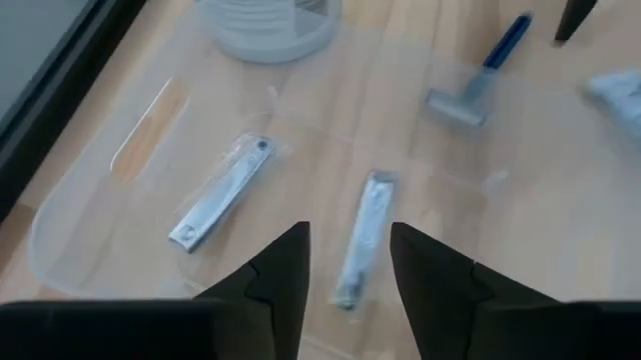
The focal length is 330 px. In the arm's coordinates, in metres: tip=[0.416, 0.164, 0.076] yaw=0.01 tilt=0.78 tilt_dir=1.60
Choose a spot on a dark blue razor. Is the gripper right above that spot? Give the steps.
Dark blue razor: pixel (481, 84)
Going straight down, the gripper lands at: (345, 275)
Gap right in the picture ≈ 0.098 m
Gap up in the picture ≈ 0.129 m
Picture right, in the arm's axes = (cos(yaw), sin(yaw)) = (cos(0.01), sin(0.01)) = (1.000, 0.010)
Picture up, in the arm's axes = (-sin(yaw), cos(yaw)) = (-0.010, 1.000)
Move = gap right × picture right + gap up × picture up = 0.098 × (1.000, 0.010) + 0.129 × (-0.010, 1.000) = (0.097, 0.130) m
Goal = tip + move = (0.416, 0.164) + (0.097, 0.130) = (0.513, 0.294) m
Distance to move = √(0.097² + 0.130²) = 0.162 m
Lined up (within 0.02 m)? 0.162 ≥ 0.02, so no
